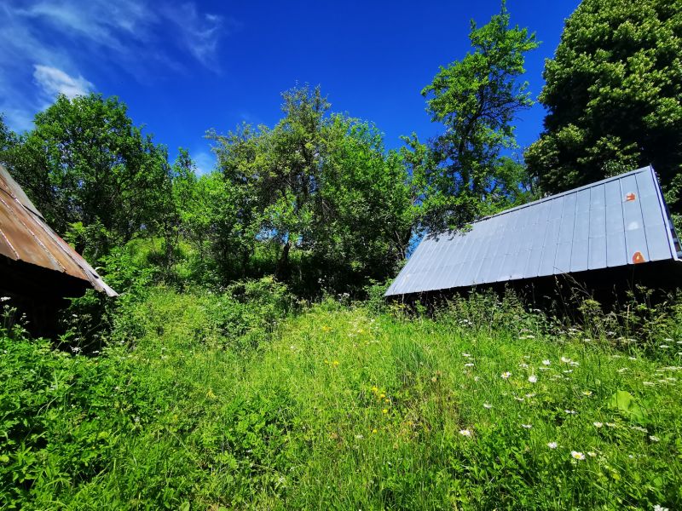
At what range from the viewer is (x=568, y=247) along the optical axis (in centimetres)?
661

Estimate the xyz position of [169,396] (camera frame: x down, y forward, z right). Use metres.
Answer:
(1.83, 3.85, -2.23)

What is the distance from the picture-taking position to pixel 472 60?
1533cm

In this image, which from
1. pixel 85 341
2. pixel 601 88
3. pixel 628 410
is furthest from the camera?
pixel 601 88

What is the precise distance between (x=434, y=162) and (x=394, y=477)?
17.1m

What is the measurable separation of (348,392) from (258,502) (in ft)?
4.91

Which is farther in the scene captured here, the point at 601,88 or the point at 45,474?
the point at 601,88

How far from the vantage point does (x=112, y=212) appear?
54.3ft

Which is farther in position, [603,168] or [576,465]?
[603,168]

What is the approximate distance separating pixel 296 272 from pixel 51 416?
15957 mm

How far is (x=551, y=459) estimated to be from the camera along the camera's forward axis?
217cm

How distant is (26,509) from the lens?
1872 millimetres

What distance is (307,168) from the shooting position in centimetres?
1592

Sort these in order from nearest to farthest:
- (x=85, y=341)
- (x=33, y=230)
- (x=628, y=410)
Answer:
(x=628, y=410) → (x=33, y=230) → (x=85, y=341)

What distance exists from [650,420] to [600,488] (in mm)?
1022

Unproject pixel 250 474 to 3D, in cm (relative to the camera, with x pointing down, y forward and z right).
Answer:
(206, 278, -85)

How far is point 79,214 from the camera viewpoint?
1564 centimetres

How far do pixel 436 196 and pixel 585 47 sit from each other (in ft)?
38.7

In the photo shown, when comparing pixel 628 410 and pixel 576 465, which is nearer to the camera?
pixel 576 465

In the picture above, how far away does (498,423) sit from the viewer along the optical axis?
8.45ft

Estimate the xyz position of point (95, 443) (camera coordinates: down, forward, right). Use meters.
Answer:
(1.58, 2.50, -2.07)

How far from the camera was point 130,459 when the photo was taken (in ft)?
8.30

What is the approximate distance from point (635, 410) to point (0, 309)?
289 inches
